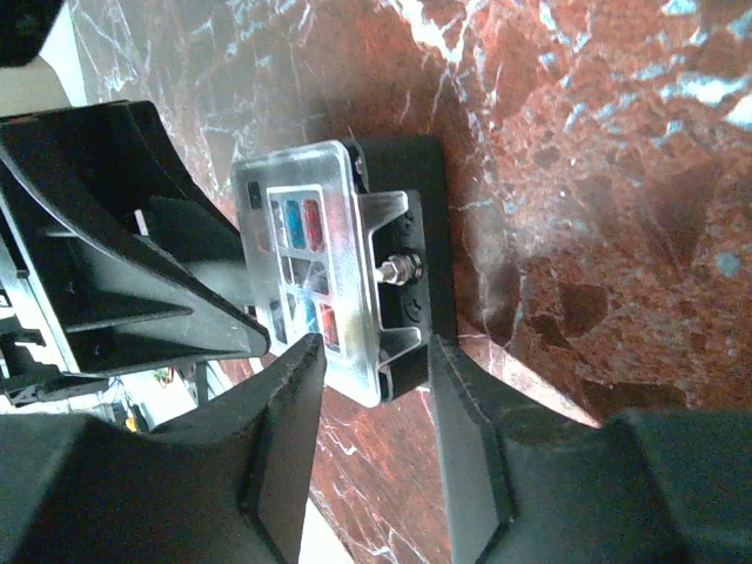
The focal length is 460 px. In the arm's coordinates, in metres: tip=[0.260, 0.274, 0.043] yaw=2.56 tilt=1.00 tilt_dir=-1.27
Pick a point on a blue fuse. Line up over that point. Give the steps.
Blue fuse: at (296, 232)
Where the gripper would land: (361, 341)
Offset right in the image ≈ -0.031 m
Offset up in the image ≈ 0.031 m
Image right, in the arm's axes = (cos(yaw), sin(yaw)) = (cos(2.56), sin(2.56)) = (-0.836, 0.549)
Image up, in the arm's axes = (-sin(yaw), cos(yaw)) = (-0.549, -0.836)
Move = offset right · image right + offset up · image up = -0.031 · (-0.836, 0.549) + 0.031 · (-0.549, -0.836) = (0.009, -0.043) m
Target = tip + move = (0.260, 0.274) + (0.009, -0.043) = (0.269, 0.231) m
Length of the move = √(0.009² + (-0.043)²) = 0.044 m
Lined up already (within 0.02 m)? 0.044 ≥ 0.02, so no
